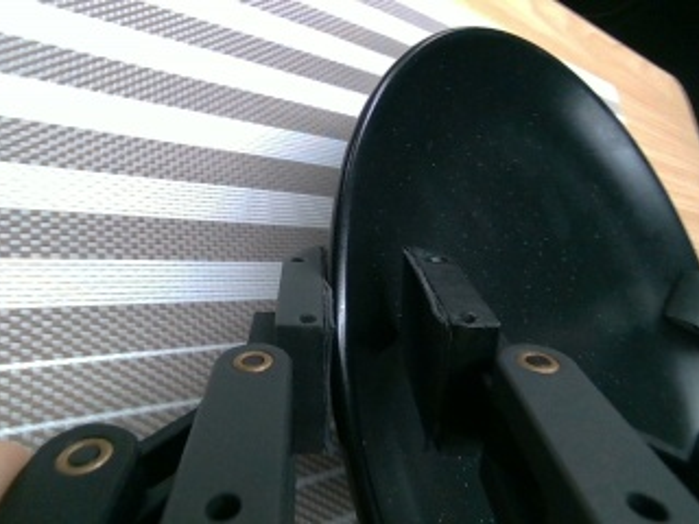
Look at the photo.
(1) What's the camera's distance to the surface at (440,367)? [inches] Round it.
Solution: 3 in.
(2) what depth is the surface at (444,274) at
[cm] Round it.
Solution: I'd estimate 10 cm.
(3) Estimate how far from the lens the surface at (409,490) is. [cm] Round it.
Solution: It's 9 cm away.
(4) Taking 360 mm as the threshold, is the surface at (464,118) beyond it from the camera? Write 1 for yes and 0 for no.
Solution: 0
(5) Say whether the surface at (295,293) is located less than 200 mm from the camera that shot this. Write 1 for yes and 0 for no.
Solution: 1
